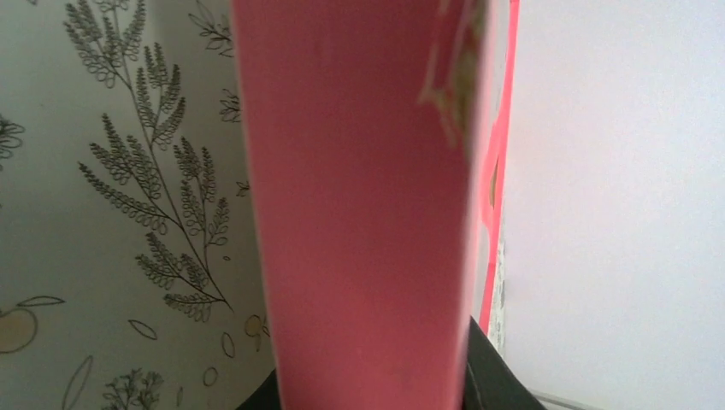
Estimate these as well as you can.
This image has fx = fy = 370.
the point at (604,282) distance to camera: 0.592 metres.
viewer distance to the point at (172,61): 0.107 metres.
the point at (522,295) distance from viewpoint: 0.675 metres.
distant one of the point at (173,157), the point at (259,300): The point at (259,300).
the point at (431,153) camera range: 0.052 metres.
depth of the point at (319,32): 0.050 metres.
